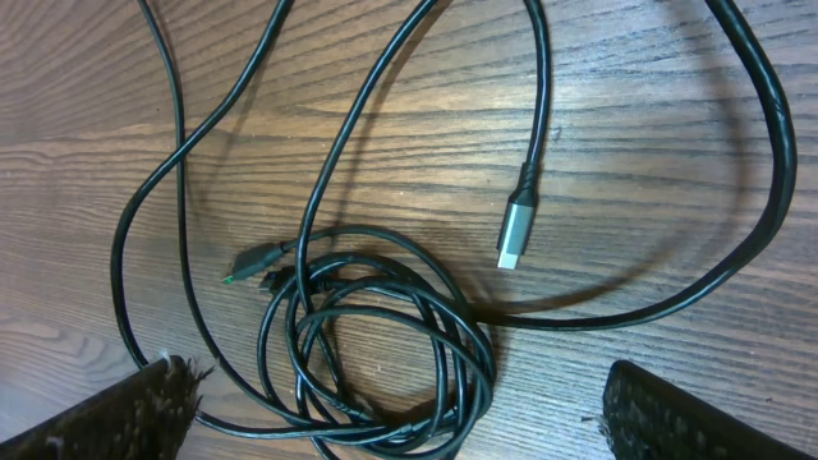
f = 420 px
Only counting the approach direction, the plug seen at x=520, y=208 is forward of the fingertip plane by 7 cm.
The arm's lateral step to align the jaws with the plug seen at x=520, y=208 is 4 cm right.
